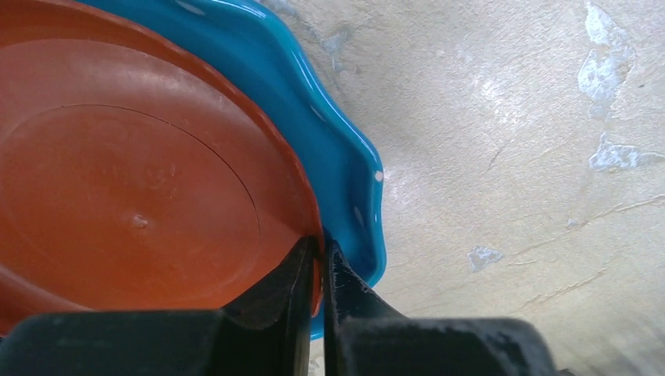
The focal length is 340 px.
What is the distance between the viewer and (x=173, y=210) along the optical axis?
0.460ft

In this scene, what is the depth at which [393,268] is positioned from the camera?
176mm

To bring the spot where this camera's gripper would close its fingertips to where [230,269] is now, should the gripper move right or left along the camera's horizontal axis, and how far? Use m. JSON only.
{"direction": "left", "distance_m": 0.042}

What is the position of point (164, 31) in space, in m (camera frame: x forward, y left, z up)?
(0.108, 0.056, 0.051)

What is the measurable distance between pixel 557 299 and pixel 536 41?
0.467 ft

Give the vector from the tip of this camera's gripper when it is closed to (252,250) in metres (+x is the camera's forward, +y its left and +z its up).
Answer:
(0.002, 0.030, -0.003)

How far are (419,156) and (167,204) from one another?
10.5cm

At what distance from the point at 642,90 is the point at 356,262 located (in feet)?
0.407

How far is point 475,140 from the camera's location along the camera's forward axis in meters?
0.132

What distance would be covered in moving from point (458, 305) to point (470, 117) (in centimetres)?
11.4

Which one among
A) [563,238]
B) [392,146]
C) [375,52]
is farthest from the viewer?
[563,238]

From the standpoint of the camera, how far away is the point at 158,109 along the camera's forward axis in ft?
0.386

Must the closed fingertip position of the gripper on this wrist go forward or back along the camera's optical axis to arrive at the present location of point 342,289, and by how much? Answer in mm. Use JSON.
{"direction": "back", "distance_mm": 60}

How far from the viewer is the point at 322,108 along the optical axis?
0.109 meters

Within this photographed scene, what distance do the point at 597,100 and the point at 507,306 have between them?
12.0 centimetres

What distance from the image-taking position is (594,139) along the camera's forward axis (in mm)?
129

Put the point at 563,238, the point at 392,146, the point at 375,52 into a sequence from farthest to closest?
the point at 563,238 → the point at 392,146 → the point at 375,52

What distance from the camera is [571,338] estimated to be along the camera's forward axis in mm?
203

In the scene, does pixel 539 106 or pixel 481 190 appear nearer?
pixel 539 106

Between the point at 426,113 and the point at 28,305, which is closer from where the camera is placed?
the point at 426,113

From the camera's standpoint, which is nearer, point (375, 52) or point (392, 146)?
point (375, 52)

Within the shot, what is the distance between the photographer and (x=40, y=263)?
0.152 meters

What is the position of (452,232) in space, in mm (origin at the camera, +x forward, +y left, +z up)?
(160, -55, -20)

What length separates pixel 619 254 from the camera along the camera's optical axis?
0.162 metres

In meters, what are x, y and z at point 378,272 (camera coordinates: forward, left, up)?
(0.142, -0.017, -0.035)

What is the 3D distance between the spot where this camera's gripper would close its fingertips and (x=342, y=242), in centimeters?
1.0
